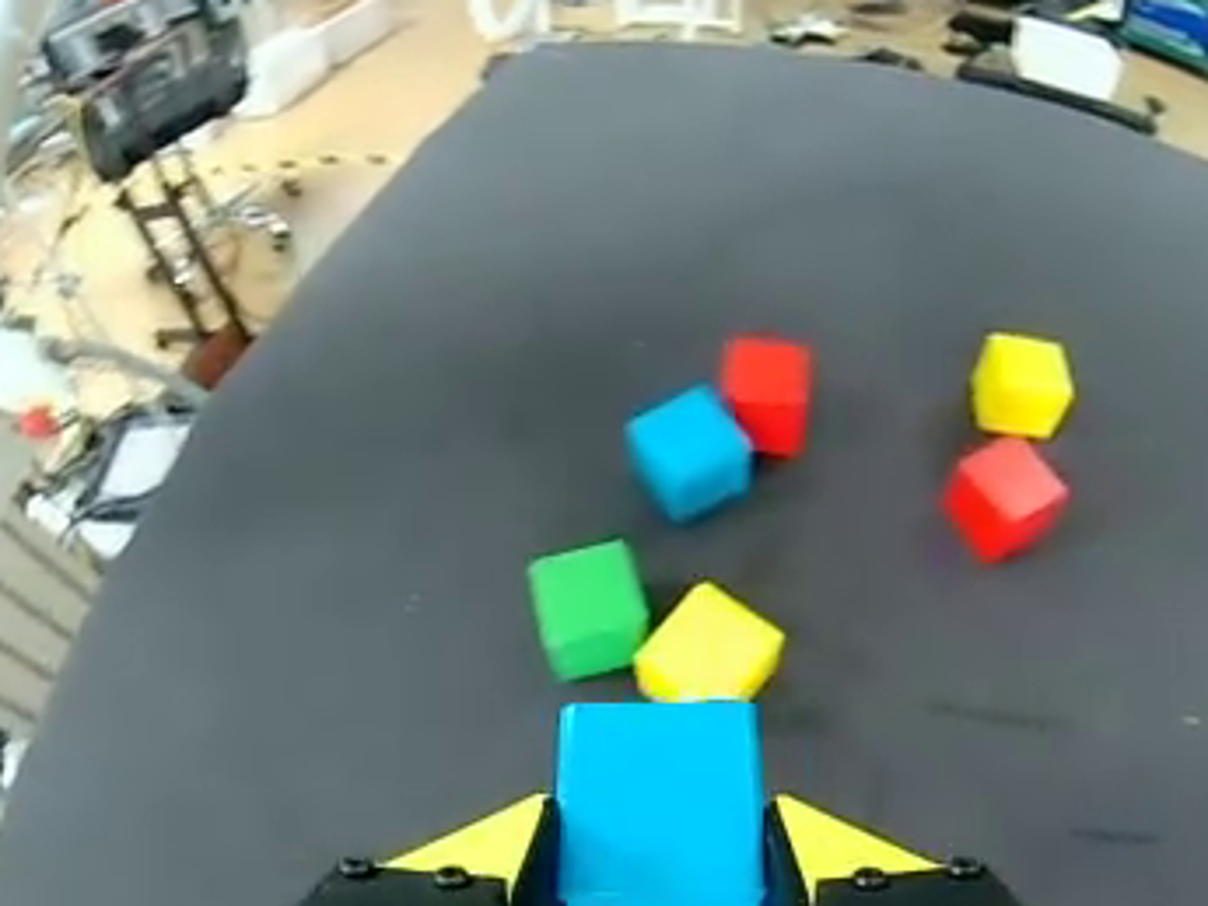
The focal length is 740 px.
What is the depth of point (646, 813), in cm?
9.9
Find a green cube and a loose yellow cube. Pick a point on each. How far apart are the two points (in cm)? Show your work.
Green cube: at (589, 606), depth ≈ 22.0 cm
Loose yellow cube: at (709, 645), depth ≈ 21.3 cm
Difference across the image ≈ 3.7 cm
Depth difference = 22.0 - 21.3 = 0.7 cm
Straight-line distance = √(difference across the image² + depth difference²) = √(3.7² + 0.7²) = 3.8 cm
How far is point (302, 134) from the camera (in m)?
1.96
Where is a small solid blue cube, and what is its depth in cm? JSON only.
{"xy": [656, 809], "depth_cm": 9.9}
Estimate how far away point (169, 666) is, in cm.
23.9
